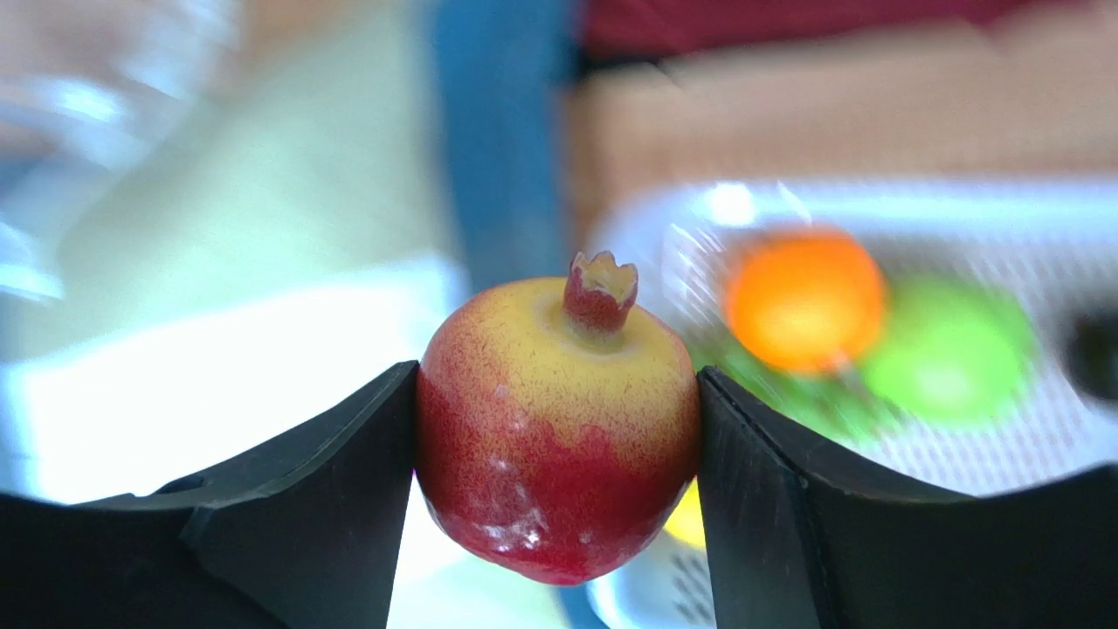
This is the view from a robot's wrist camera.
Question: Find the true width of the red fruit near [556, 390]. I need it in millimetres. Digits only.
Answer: 67

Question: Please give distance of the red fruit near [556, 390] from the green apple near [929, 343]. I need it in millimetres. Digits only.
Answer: 246

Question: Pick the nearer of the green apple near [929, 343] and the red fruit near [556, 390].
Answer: red fruit

